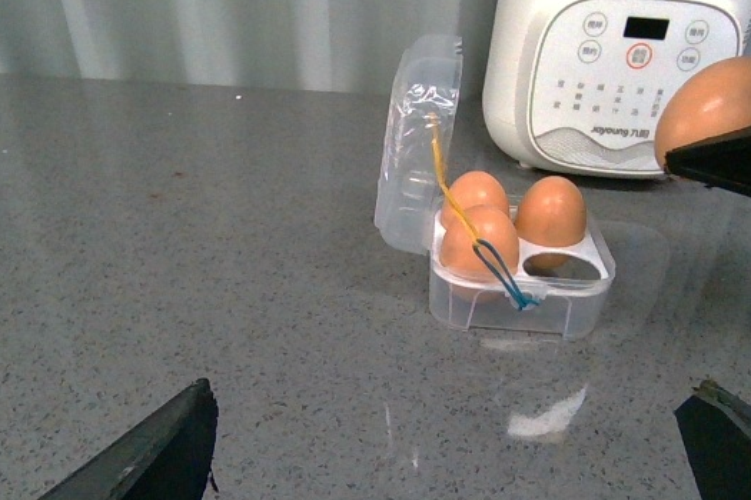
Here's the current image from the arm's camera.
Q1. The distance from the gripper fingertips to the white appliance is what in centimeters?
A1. 41

